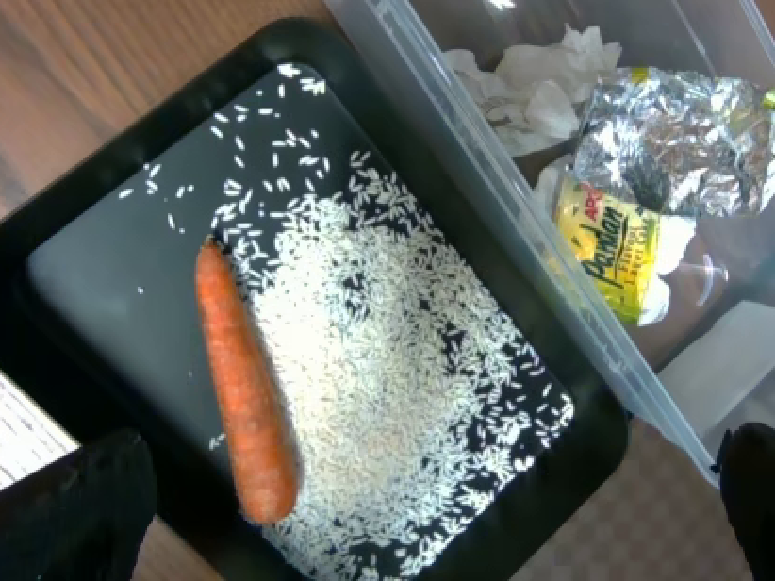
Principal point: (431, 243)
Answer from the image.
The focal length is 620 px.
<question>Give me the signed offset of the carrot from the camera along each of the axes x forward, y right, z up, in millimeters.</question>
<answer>(272, -81, -74)</answer>
